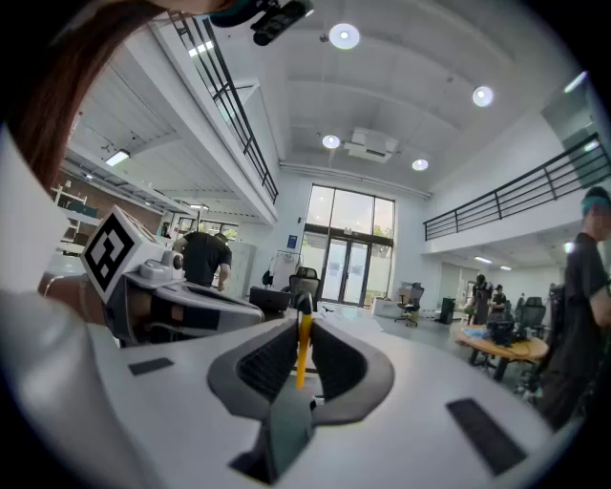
Point to an office chair.

(303, 282)

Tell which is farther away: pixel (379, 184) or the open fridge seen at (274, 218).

I can't find the open fridge in this picture.

Where along the depth axis is pixel (229, 219), counting from the camera in metres? Round it.

4.5 m

Next, the distance between pixel (399, 190) and pixel (386, 139). Measure in metres. Round it.

2.0 m

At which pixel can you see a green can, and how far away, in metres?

This image doesn't seem to have a green can in it.

